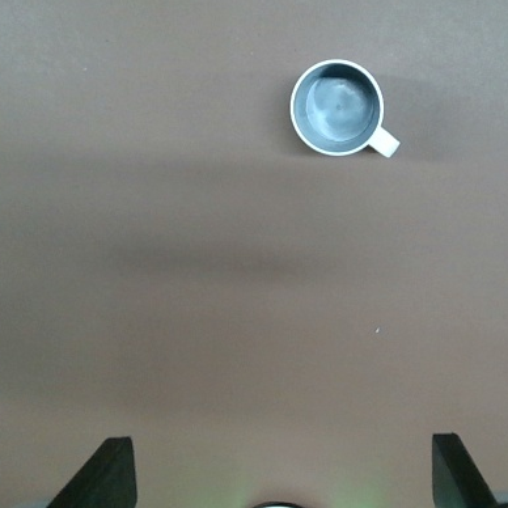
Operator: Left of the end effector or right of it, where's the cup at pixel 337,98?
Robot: right
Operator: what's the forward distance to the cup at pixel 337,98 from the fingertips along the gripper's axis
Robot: 38.5 cm
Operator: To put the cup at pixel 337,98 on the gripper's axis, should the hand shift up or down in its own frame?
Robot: up
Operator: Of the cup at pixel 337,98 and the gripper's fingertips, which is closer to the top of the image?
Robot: the cup at pixel 337,98
